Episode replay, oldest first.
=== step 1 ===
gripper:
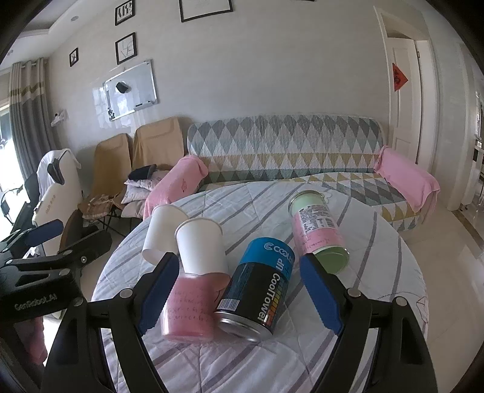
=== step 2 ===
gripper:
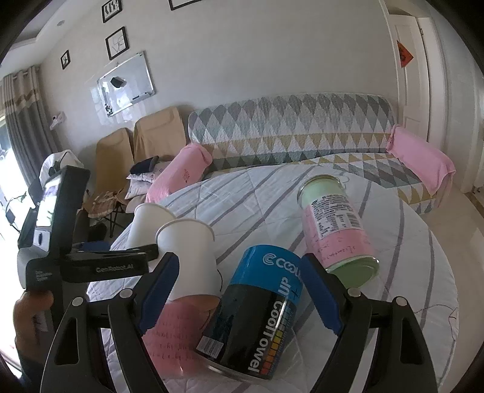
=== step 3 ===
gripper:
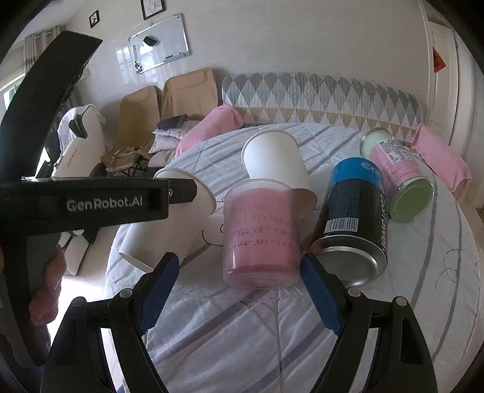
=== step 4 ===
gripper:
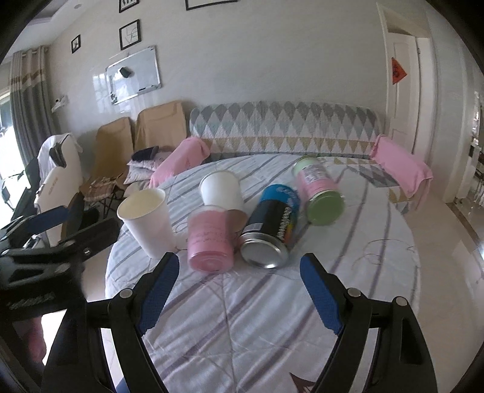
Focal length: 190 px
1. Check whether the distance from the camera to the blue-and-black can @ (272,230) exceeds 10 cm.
yes
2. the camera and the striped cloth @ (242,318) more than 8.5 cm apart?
yes
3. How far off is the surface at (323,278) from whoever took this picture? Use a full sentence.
From the lens, the surface at (323,278) is about 8.2 cm away.
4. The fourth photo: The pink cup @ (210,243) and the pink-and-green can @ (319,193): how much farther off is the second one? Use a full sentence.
Taking the pink cup @ (210,243) as the reference, the pink-and-green can @ (319,193) is farther away by 4.3 cm.
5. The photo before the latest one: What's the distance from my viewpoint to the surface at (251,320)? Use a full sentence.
The range from the camera to the surface at (251,320) is 12.2 cm.
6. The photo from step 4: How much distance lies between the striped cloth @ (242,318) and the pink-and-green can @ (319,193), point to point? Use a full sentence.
The distance from the striped cloth @ (242,318) to the pink-and-green can @ (319,193) is 19.0 cm.
